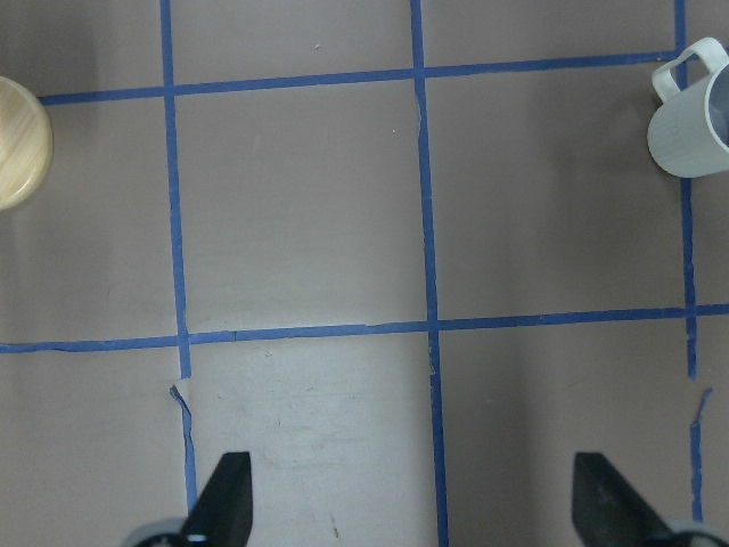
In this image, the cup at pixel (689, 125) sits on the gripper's right.
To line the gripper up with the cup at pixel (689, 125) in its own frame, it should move 241 mm right and 146 mm up.
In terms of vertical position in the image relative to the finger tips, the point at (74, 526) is further down.
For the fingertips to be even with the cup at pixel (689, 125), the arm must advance 277 mm.
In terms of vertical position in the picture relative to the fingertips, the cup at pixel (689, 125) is further up.
